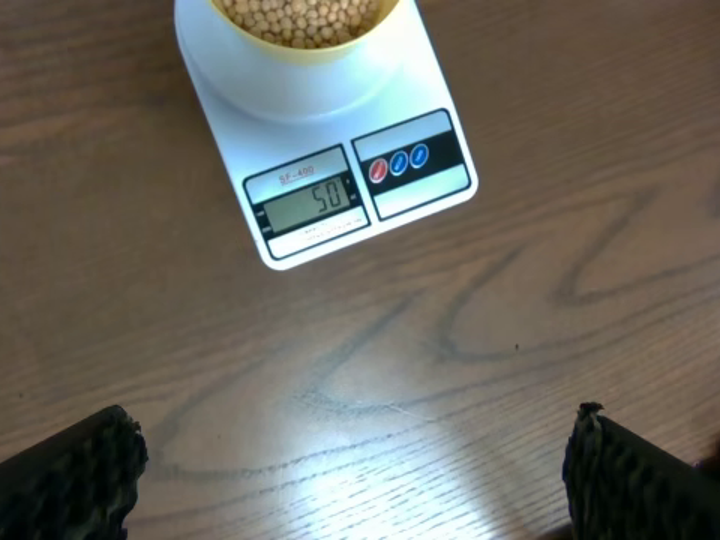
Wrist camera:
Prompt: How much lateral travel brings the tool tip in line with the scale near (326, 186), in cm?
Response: Left: 2.1 centimeters

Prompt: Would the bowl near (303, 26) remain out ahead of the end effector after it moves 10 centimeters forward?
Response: Yes

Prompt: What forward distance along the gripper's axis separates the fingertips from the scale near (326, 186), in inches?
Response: 9.1 inches

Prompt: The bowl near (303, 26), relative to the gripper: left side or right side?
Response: Left

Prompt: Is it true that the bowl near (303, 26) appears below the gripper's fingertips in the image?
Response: No

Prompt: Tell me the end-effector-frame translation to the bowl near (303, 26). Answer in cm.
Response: Left: 3.1 centimeters; up: 7.6 centimeters; forward: 23.7 centimeters

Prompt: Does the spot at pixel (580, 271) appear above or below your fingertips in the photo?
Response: Above

